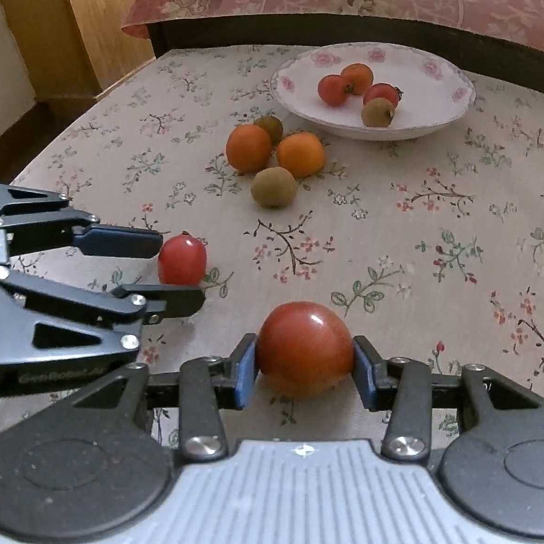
(1) How broad is the larger reddish fruit at <304, 345>?
Solution: Just about 3.8 centimetres.
(2) Quick one: depth of the larger reddish fruit at <304, 345>?
Solution: The larger reddish fruit at <304, 345> sits about 12.6 centimetres away.
